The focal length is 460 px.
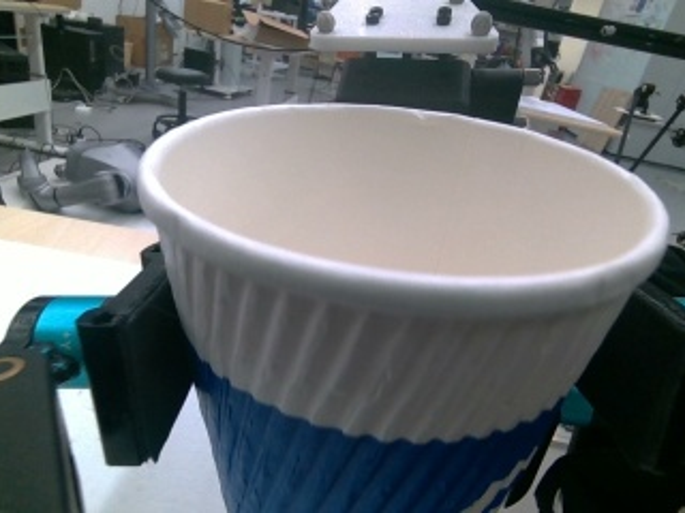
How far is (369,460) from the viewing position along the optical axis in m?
0.06

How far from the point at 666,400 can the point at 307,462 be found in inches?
2.19

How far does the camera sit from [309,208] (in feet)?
0.34

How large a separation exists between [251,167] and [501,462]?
6.9cm

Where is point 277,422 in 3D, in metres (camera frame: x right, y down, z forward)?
(-0.009, 0.022, 0.063)

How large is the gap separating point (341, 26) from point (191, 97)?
14.011ft

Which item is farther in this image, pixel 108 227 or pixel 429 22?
pixel 108 227

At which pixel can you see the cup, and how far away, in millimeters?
(394, 321), 48 millimeters

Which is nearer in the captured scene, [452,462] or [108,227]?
[452,462]

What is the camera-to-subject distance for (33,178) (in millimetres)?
1817

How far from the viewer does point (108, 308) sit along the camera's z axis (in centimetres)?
7.2

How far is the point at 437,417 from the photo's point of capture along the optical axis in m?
0.06

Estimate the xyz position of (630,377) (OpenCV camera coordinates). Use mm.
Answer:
(48, 20, 77)

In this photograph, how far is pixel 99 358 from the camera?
6.9 cm

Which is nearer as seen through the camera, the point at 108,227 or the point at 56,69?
the point at 108,227

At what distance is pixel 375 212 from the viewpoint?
106 millimetres

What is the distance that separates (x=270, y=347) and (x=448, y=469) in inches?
1.18

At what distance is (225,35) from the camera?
2.29 m
